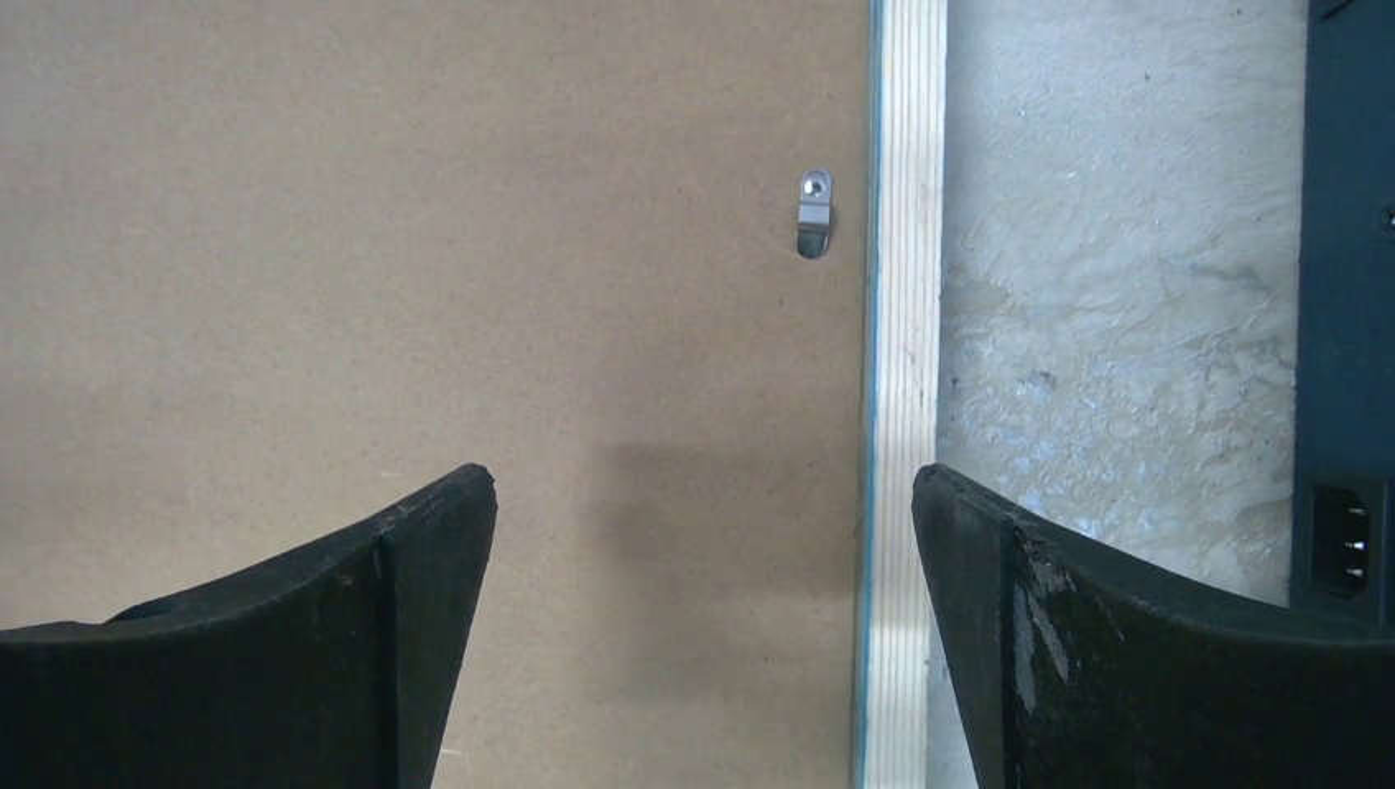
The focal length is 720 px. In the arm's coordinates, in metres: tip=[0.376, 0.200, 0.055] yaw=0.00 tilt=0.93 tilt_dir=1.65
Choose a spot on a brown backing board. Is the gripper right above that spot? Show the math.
Brown backing board: pixel (412, 247)
Spot straight below the gripper: (722, 468)
Error right in the image ≈ -0.087 m
Error up in the image ≈ 0.061 m
Image right, in the arm's axes = (cos(yaw), sin(yaw)) = (cos(0.00), sin(0.00)) = (1.000, 0.000)
Image up, in the arm's axes = (-sin(yaw), cos(yaw)) = (0.000, 1.000)
Move = error right × image right + error up × image up = -0.087 × (1.000, 0.000) + 0.061 × (0.000, 1.000) = (-0.087, 0.061) m
Goal = tip + move = (0.376, 0.200) + (-0.087, 0.061) = (0.289, 0.261) m
Distance to move = √((-0.087)² + 0.061²) = 0.106 m
Lined up (within 0.02 m)? 0.106 ≥ 0.02, so no
